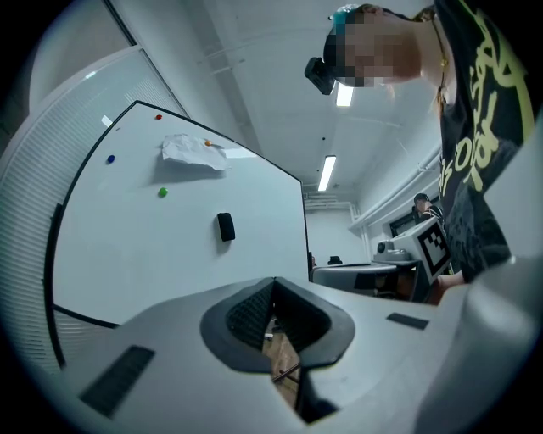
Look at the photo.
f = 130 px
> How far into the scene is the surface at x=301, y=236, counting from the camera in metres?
~0.81m.
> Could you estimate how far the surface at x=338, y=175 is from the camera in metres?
~3.52m.
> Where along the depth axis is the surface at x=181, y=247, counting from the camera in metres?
~0.37m.
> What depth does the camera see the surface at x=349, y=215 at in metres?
~3.77m.
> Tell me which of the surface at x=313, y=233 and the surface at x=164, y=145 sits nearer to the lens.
The surface at x=164, y=145.
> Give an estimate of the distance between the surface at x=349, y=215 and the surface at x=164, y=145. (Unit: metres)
~4.49m.
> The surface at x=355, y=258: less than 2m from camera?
No.
